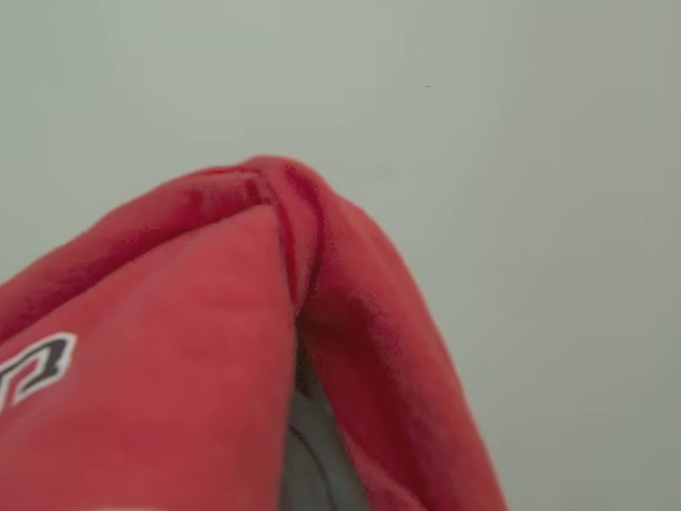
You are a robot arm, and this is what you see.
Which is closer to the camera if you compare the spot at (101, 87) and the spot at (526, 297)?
the spot at (101, 87)
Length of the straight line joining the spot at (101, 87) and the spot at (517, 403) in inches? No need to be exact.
roughly 20 inches
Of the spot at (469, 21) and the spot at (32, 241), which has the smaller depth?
the spot at (32, 241)
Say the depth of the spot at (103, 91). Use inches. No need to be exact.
roughly 21 inches
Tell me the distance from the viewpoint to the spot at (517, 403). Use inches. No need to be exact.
roughly 26 inches
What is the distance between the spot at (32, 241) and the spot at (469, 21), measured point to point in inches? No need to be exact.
roughly 18 inches
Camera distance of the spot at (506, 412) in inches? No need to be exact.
roughly 26 inches
